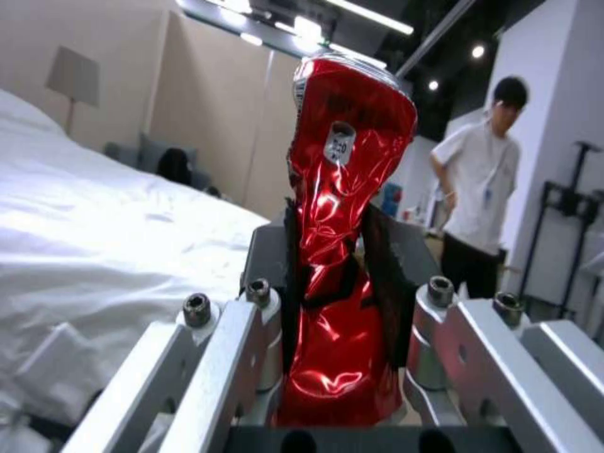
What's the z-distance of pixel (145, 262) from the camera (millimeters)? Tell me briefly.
The depth of pixel (145, 262) is 563 millimetres.
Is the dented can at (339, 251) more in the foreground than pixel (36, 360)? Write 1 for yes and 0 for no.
1
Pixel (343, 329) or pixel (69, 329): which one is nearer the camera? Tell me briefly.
Of pixel (343, 329) and pixel (69, 329), the camera is closer to pixel (343, 329).
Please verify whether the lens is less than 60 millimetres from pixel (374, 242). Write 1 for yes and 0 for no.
0
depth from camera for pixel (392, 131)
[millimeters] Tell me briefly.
In camera coordinates, pixel (392, 131) has a depth of 111 millimetres.
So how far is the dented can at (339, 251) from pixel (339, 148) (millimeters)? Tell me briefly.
The actual distance between the dented can at (339, 251) and pixel (339, 148) is close to 28 millimetres.
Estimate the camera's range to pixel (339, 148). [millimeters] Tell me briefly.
Pixel (339, 148) appears at a camera distance of 112 millimetres.
